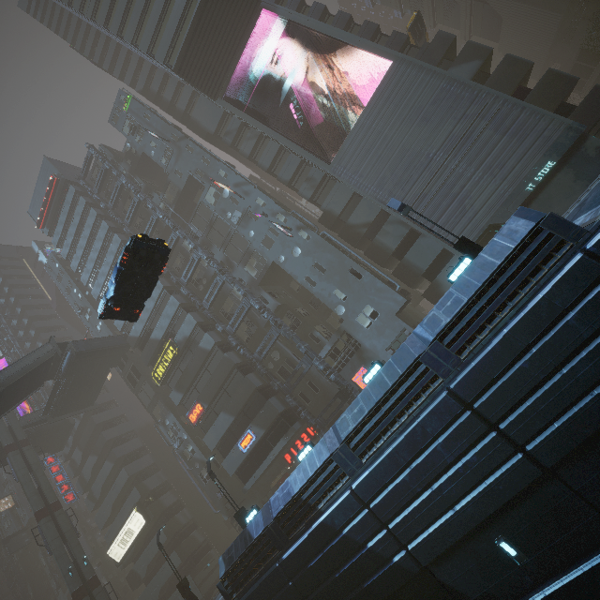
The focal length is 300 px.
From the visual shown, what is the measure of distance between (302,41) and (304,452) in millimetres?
43783

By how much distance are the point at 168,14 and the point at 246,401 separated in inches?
1464

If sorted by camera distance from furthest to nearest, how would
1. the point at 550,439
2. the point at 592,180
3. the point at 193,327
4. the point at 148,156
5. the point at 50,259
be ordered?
the point at 50,259 > the point at 148,156 > the point at 193,327 > the point at 592,180 > the point at 550,439

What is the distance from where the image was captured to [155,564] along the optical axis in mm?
39031

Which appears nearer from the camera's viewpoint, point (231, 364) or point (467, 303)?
point (467, 303)

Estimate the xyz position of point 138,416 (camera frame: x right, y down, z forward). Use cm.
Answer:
(-2503, 1807, 4644)

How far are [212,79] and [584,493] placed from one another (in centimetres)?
3767

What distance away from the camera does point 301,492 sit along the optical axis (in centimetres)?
1437

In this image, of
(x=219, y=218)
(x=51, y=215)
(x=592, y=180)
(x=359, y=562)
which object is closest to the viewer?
(x=359, y=562)

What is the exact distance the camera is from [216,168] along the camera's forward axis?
105 feet

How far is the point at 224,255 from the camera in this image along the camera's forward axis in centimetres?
3159

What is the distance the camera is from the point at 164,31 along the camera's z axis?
28531 millimetres

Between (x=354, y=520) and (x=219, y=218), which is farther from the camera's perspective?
(x=219, y=218)

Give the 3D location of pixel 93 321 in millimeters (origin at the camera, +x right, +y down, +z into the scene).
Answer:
(-28122, 2870, 40812)

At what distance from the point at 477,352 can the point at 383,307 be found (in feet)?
44.5

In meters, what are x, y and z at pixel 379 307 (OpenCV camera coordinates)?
(6.43, 0.65, 24.34)

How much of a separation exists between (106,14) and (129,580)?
224 ft

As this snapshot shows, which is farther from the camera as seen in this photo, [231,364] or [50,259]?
[50,259]

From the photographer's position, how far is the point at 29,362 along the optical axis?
28125 millimetres

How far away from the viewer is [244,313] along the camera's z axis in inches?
1115

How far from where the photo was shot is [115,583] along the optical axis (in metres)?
50.2

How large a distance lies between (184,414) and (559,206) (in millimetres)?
38416

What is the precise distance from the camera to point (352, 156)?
77.0ft
